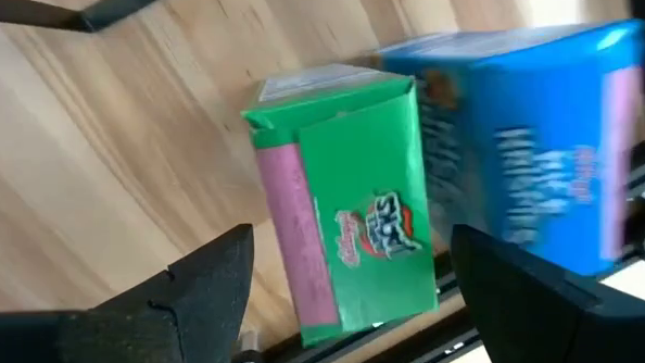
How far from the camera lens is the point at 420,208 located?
0.295 ft

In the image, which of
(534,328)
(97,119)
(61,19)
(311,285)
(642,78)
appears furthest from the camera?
(642,78)

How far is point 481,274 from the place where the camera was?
0.089 m

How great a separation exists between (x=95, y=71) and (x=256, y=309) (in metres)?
0.178

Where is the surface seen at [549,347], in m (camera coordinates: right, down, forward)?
(0.043, 0.032, 0.066)

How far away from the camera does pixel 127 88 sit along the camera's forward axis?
0.190 meters

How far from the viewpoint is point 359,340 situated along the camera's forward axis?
251 millimetres

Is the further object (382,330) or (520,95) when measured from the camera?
(382,330)

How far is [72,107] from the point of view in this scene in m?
0.190

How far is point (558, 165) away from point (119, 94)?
0.668 ft

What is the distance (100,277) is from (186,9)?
173 mm

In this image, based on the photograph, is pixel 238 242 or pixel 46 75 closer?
pixel 238 242

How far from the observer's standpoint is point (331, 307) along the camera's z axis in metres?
0.098

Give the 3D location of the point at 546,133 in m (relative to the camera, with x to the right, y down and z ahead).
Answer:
(0.056, -0.012, 0.087)

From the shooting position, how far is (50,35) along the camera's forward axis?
177mm

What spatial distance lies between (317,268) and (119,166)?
0.164 metres

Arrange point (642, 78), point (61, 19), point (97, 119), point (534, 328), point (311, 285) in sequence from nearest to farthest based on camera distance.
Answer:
point (534, 328) < point (311, 285) < point (61, 19) < point (97, 119) < point (642, 78)

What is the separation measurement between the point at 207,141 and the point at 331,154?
14.1 cm

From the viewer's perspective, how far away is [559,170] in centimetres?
8.9

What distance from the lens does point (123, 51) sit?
0.184 meters

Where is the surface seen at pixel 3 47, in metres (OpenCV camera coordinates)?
(-0.161, -0.068, 0.176)

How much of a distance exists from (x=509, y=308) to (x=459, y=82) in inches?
2.33
